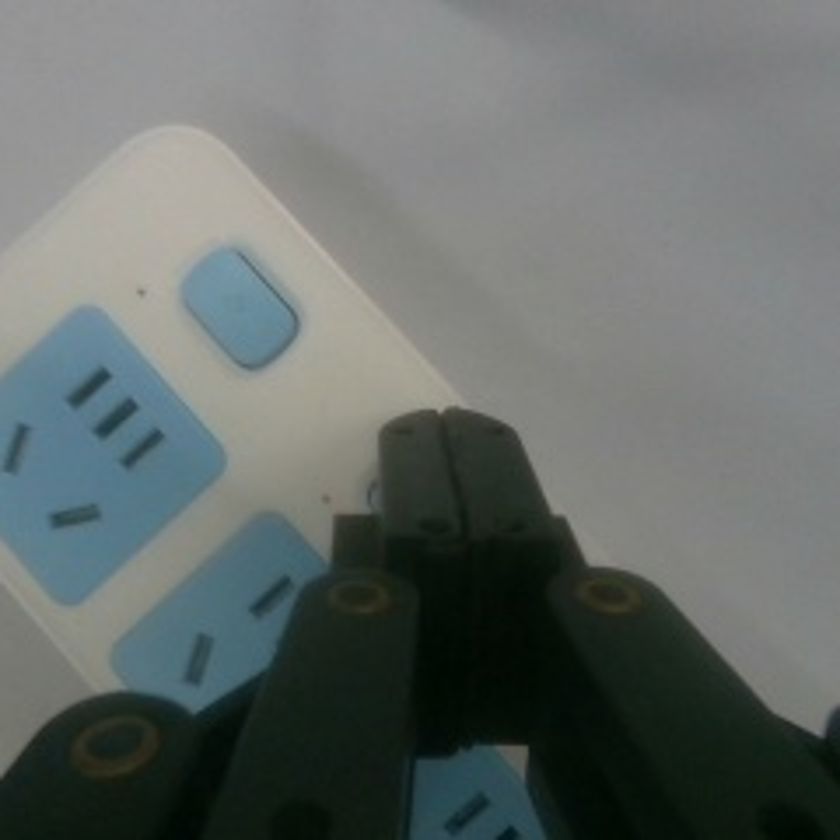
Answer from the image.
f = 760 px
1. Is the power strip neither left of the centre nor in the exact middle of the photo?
no
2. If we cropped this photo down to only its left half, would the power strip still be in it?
yes
